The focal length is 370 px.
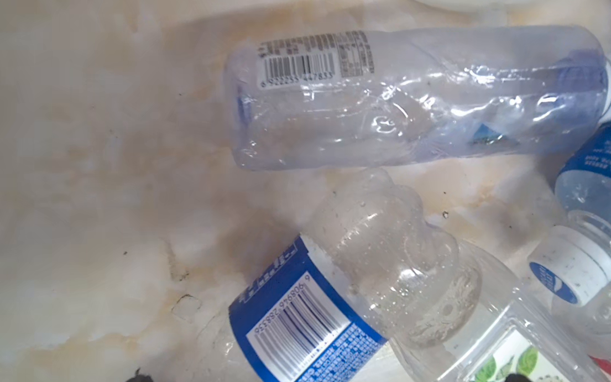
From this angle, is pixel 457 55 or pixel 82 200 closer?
pixel 457 55

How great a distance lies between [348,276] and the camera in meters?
0.144

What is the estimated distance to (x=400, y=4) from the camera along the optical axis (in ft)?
0.626

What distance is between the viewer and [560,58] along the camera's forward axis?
0.147 meters

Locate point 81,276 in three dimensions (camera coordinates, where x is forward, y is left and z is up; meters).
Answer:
(0.187, 0.109, -0.039)

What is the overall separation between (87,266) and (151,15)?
11.8cm

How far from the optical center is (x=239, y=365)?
0.143 metres

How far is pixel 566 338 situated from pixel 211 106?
0.607 ft

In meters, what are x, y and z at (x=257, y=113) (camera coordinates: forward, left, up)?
(0.142, 0.018, 0.028)

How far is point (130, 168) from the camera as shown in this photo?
0.186m

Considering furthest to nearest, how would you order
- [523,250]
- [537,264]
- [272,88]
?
[523,250]
[537,264]
[272,88]

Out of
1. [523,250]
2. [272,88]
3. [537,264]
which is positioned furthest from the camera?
[523,250]

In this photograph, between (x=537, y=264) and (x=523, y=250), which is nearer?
(x=537, y=264)

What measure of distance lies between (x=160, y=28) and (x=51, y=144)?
73 mm

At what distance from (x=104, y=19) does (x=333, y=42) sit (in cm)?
11.6

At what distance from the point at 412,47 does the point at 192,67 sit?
10.6 cm

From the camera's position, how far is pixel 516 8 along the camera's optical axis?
19.0cm

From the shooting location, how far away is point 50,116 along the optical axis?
0.182m

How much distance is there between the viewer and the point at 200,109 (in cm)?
18.7

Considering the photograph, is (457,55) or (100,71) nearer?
(457,55)

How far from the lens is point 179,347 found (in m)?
0.193

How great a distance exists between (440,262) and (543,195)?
101 millimetres

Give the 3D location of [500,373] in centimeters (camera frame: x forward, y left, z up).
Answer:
(13.8, -7.5, -6.5)
